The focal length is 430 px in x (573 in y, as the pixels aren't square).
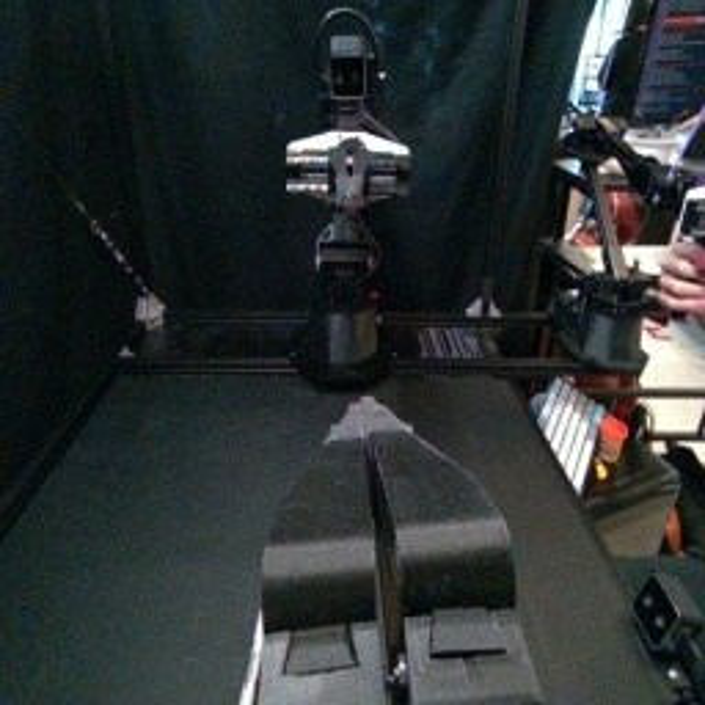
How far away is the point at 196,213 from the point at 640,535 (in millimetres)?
1064

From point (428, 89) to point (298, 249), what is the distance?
39.7cm

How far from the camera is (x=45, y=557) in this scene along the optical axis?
20.34 inches

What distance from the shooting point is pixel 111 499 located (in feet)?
1.93

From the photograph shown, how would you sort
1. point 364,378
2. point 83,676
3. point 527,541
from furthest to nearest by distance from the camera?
point 364,378 > point 527,541 > point 83,676

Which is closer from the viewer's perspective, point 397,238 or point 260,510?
point 260,510

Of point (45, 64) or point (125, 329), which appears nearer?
point (45, 64)

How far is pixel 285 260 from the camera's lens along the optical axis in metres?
1.05

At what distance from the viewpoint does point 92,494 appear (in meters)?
0.59

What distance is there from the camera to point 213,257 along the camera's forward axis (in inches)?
41.39

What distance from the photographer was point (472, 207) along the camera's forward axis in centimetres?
99.8

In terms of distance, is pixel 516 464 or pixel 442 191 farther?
pixel 442 191

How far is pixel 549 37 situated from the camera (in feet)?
2.94

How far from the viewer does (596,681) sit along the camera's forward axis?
41.9 cm

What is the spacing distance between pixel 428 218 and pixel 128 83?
68.5 centimetres

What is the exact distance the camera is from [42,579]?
49.4 cm

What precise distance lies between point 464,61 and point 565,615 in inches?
32.12

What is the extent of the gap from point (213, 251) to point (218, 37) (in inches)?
13.82

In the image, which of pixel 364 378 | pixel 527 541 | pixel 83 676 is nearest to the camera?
pixel 83 676

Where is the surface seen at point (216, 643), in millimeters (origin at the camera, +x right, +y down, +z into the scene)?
(-140, 221, 443)

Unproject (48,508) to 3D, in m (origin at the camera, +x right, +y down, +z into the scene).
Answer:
(-0.410, 0.152, 0.576)

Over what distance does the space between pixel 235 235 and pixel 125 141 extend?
10.57 inches

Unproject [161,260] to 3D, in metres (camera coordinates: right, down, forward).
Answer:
(-0.457, -0.175, 1.028)
